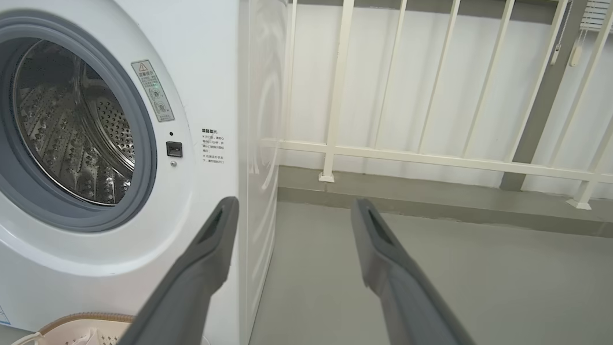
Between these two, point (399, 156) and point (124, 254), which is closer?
point (124, 254)

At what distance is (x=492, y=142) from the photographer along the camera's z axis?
4.708 feet

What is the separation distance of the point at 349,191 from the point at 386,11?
78.1 cm

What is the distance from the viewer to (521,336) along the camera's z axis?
2.419ft

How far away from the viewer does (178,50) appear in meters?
0.340

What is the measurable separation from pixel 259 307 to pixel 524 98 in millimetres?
1488

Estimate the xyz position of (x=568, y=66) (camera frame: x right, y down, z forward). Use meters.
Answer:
(1.159, -0.469, 1.296)

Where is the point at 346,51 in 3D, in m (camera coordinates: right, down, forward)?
(0.159, -0.487, 1.168)

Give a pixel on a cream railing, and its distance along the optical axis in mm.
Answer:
(437,153), 1414 mm

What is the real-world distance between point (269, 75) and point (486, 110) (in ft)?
4.107

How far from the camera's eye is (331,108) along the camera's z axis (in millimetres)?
1270

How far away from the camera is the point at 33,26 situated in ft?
1.146

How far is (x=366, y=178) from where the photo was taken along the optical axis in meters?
1.494

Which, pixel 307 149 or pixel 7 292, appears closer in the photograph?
pixel 7 292

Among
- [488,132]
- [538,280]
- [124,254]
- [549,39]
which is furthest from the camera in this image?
[488,132]

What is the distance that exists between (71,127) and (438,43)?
4.553ft

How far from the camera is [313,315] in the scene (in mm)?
738

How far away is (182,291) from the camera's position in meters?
0.066
